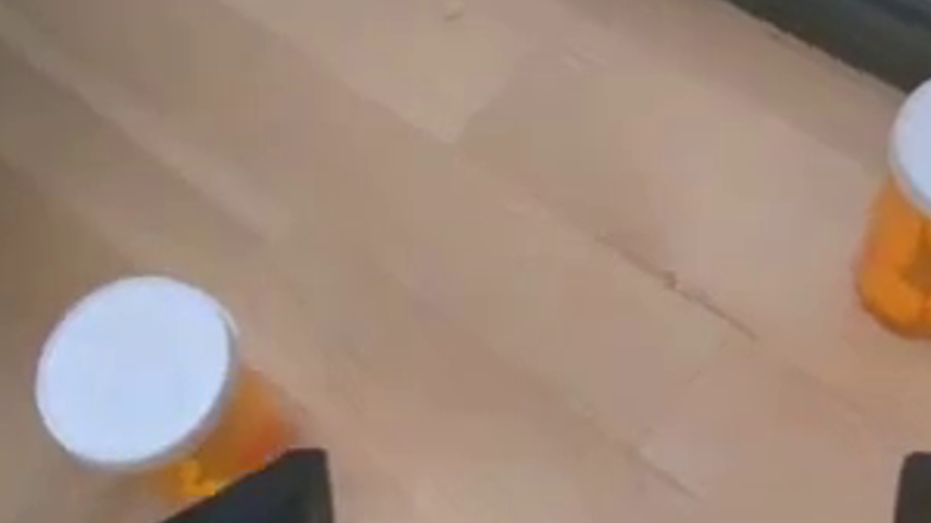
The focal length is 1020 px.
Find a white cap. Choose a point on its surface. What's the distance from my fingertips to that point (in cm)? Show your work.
Where the fingertips would meet: pixel (610, 509), depth ≈ 10.9 cm
White cap: pixel (135, 365), depth ≈ 23.0 cm
Forward = object depth - fingertip depth = 23.0 - 10.9 = 12.1 cm
Right of the fingertips ≈ -9.6 cm
Down from the fingertips ≈ -1.2 cm
Distance = √(forward² + right² + down²) = √(12.1² + (-9.6)² + (-1.2)²) = 15.5 cm
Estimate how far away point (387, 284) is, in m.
0.318
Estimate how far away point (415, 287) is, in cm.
31.8
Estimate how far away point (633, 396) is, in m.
0.302
